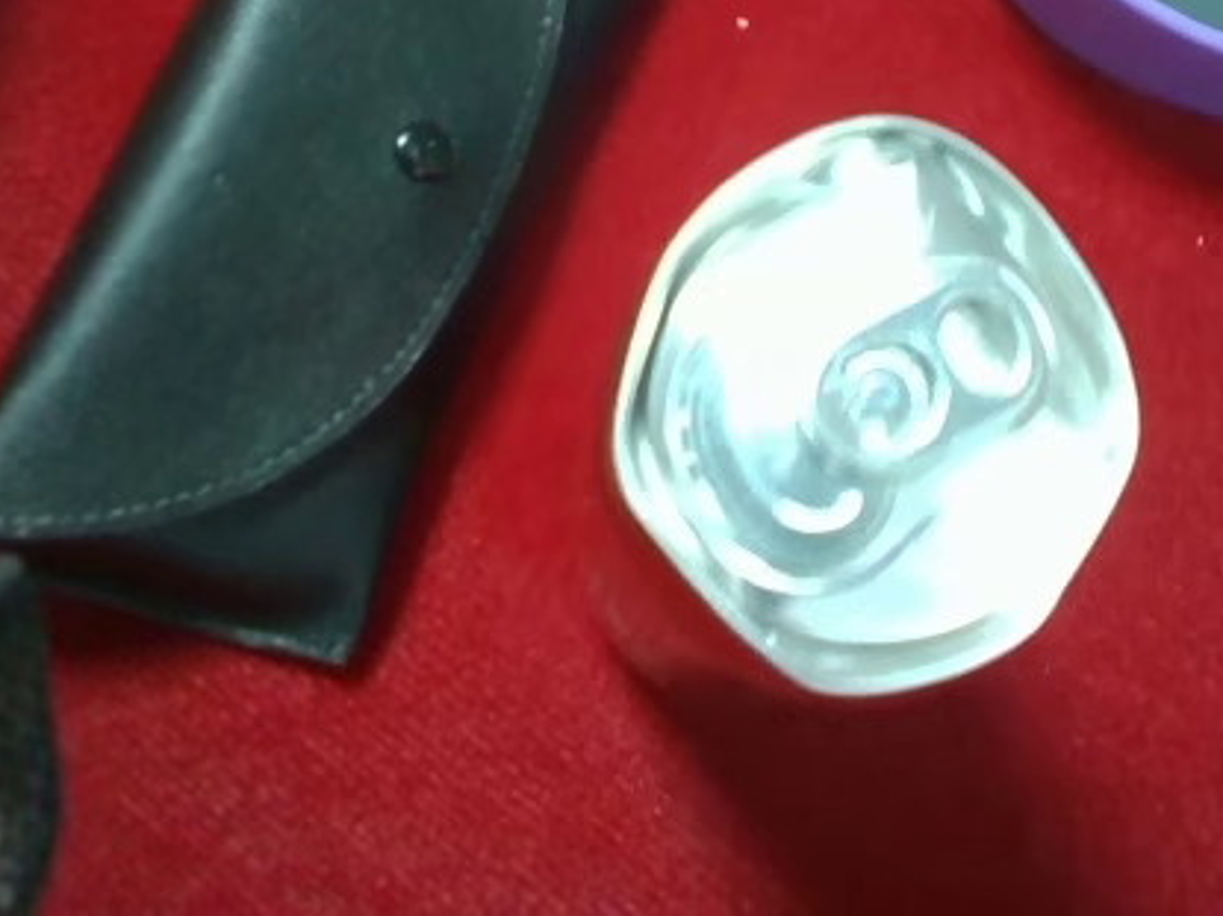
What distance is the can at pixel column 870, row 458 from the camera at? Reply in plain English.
The can at pixel column 870, row 458 has a depth from the camera of 6.9 in.

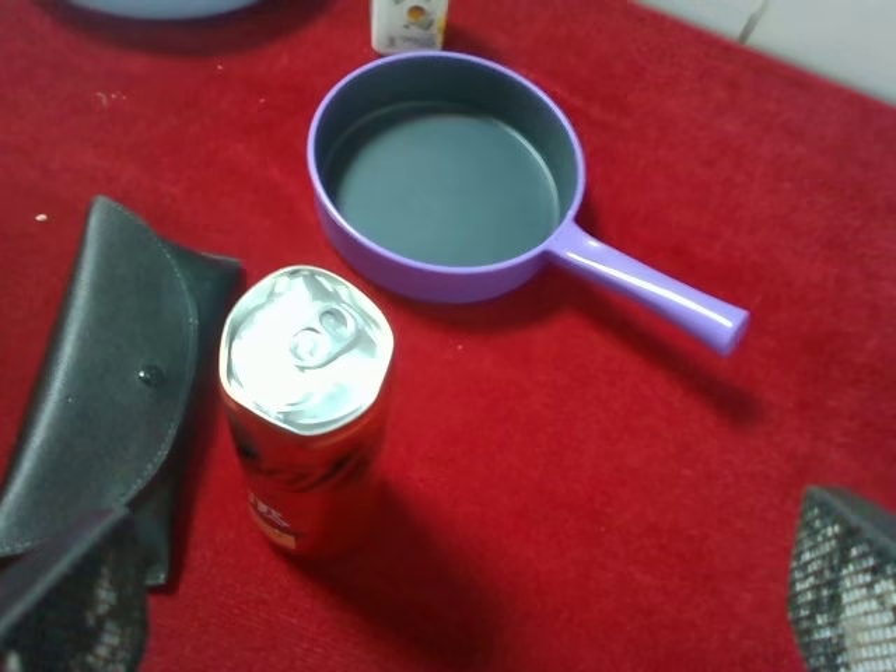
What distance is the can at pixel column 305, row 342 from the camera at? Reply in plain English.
The can at pixel column 305, row 342 has a depth from the camera of 10.1 in.

